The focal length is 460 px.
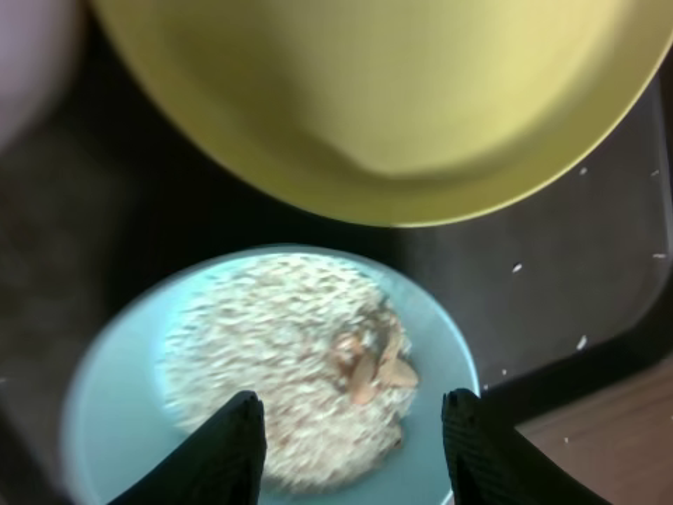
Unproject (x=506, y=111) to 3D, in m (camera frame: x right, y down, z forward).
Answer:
(0.060, -0.049, 0.158)

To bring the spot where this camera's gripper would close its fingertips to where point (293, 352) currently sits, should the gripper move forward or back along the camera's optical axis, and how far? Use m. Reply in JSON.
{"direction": "forward", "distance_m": 0.059}

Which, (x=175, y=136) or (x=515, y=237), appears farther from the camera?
(x=515, y=237)

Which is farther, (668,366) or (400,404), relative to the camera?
(668,366)

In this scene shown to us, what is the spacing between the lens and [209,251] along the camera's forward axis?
0.161 m

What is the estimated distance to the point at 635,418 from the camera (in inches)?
8.42

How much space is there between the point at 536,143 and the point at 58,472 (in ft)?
0.709

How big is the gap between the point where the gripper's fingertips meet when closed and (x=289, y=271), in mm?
59

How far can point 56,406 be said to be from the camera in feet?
0.556

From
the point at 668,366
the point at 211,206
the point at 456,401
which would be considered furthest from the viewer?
the point at 668,366

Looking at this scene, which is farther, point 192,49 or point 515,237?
point 515,237

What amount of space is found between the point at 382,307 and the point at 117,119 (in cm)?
10.4

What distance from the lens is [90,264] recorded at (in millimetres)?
157

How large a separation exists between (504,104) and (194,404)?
0.149 metres

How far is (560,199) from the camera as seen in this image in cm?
17.3

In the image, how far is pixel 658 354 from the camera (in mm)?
188

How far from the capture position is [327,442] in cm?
16.5

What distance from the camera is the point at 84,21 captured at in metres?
0.137

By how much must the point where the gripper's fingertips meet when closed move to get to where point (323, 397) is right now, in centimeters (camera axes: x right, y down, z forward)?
(-0.6, 1.7, 6.4)

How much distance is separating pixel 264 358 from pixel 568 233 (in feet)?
0.415

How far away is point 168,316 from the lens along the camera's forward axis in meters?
0.145

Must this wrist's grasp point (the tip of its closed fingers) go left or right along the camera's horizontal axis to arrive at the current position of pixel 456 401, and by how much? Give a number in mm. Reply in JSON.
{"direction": "right", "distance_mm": 20}

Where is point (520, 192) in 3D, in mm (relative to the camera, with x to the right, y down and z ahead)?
(62, -20, 151)

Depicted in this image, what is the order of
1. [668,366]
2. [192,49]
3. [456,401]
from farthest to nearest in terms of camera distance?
[668,366], [192,49], [456,401]

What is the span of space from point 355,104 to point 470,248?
0.070m

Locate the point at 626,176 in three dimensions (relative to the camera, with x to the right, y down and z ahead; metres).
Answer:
(0.114, -0.030, 0.174)

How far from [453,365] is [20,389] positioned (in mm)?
154
